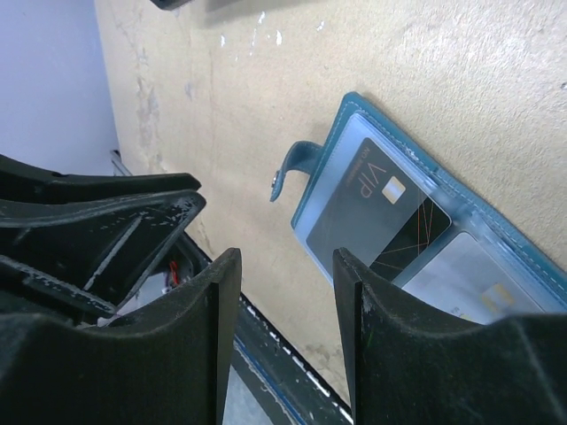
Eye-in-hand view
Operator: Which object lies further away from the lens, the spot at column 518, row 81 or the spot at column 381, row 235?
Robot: the spot at column 381, row 235
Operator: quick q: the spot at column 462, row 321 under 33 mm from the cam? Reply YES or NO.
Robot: NO
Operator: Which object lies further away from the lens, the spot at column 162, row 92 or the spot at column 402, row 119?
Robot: the spot at column 162, row 92
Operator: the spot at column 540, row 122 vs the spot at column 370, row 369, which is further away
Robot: the spot at column 540, row 122
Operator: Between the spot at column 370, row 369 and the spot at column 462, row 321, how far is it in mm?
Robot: 23 mm
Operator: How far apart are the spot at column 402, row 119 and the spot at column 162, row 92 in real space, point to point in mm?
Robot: 316 mm
